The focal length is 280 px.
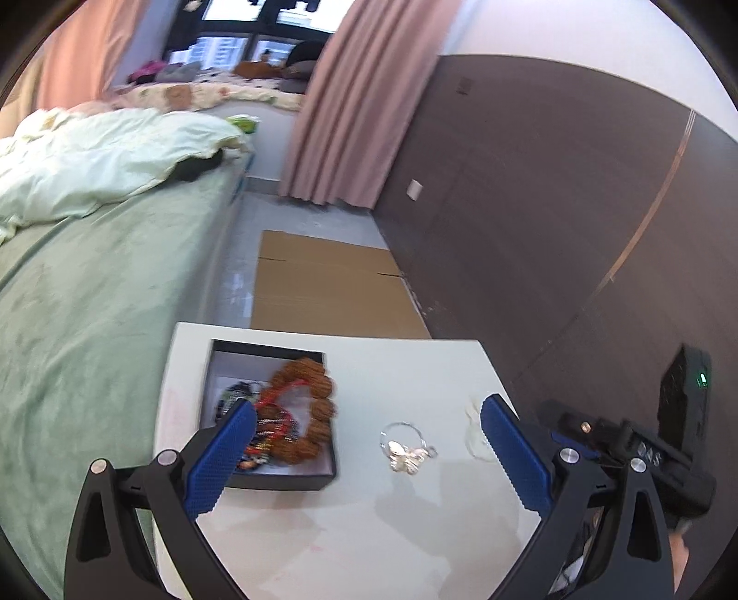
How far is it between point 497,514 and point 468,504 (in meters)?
0.046

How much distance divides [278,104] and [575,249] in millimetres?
1568

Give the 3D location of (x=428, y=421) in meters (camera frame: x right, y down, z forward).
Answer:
(0.071, 0.125, 0.317)

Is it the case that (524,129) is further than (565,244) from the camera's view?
Yes

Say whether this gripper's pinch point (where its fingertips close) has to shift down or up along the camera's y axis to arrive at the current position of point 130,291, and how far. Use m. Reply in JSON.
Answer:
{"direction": "up", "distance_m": 0.067}

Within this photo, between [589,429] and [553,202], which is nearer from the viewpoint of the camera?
[589,429]

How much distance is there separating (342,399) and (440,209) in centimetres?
106.5

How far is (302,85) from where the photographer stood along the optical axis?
46.93 inches

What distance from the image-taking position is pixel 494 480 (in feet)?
0.913

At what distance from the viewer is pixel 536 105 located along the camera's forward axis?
63.6 centimetres

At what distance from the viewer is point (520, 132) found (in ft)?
2.362

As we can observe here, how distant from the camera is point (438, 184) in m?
1.160

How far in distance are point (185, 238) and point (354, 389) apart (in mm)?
380

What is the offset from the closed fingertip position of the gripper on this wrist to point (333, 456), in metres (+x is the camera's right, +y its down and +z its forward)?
(-0.027, 0.072, 0.066)

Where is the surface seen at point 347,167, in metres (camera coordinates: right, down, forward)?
(-0.127, -0.868, 1.490)

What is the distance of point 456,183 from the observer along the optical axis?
1.046 metres

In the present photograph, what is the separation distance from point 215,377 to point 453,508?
0.279 metres

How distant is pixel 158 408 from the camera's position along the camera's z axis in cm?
21.3

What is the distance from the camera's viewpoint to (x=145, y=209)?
40.1 centimetres

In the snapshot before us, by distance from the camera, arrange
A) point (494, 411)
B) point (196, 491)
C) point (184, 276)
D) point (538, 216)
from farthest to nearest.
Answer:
point (538, 216), point (184, 276), point (494, 411), point (196, 491)

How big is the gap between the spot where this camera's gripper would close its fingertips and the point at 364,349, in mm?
234

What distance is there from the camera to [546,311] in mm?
672

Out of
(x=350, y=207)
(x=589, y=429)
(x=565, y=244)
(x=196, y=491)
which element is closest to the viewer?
(x=196, y=491)

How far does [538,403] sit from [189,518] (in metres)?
0.824

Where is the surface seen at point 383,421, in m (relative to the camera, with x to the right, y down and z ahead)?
(0.016, 0.116, 0.297)

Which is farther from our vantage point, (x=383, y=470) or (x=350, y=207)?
(x=350, y=207)

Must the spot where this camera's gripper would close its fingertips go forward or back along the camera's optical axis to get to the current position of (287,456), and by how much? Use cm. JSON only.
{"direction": "forward", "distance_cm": 7.0}
